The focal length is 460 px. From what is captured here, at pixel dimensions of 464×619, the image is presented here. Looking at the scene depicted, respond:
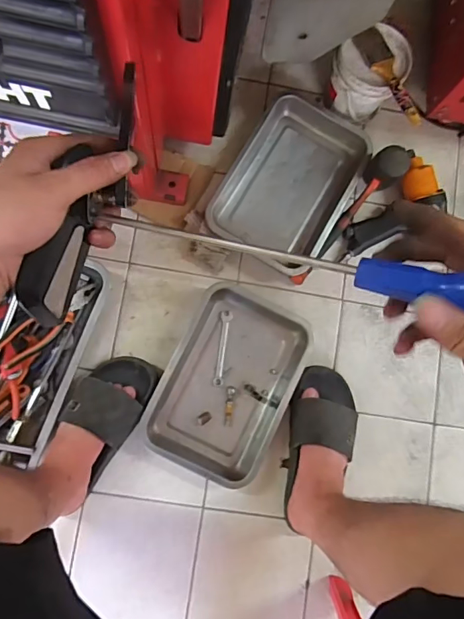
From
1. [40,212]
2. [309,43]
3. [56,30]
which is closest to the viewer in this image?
[40,212]

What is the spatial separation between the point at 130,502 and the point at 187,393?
20.5cm

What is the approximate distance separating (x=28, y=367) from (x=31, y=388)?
36mm

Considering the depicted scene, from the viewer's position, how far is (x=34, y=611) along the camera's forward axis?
12.63 inches

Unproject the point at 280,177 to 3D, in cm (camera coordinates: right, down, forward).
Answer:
(9.3, -25.4, 88.2)

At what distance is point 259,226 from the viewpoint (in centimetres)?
87.2

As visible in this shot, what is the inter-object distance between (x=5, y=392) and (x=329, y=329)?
1.852 ft

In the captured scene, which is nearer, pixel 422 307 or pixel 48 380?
pixel 422 307

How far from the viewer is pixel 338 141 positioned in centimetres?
90.9

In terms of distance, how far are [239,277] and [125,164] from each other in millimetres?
537

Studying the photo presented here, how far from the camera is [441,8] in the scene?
867mm

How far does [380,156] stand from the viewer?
81.4cm

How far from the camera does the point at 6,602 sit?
31.2cm

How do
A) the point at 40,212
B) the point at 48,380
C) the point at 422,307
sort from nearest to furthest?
the point at 422,307 < the point at 40,212 < the point at 48,380

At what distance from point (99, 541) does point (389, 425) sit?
1.798 feet

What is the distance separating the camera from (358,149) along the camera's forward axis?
35.57 inches

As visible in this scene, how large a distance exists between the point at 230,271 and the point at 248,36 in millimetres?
456

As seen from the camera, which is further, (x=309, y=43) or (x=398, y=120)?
(x=398, y=120)

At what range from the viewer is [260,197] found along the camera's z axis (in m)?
0.871

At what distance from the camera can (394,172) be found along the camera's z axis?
0.816 metres

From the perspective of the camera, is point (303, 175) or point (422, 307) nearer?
point (422, 307)

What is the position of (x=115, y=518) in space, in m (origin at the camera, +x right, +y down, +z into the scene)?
(-0.197, 0.354, 0.778)

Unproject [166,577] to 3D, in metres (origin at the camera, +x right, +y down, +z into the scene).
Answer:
(-0.112, 0.455, 0.780)
